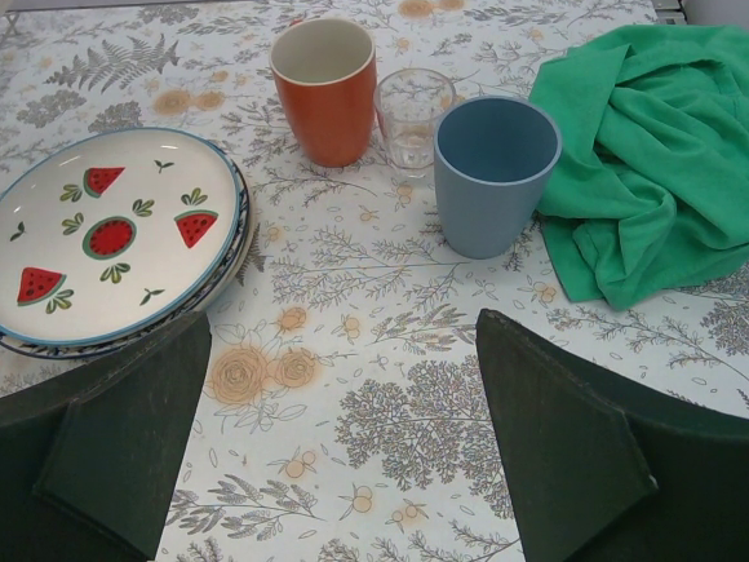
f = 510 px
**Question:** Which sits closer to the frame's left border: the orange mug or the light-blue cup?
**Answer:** the orange mug

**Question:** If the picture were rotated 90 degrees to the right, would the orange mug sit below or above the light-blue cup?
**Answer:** above

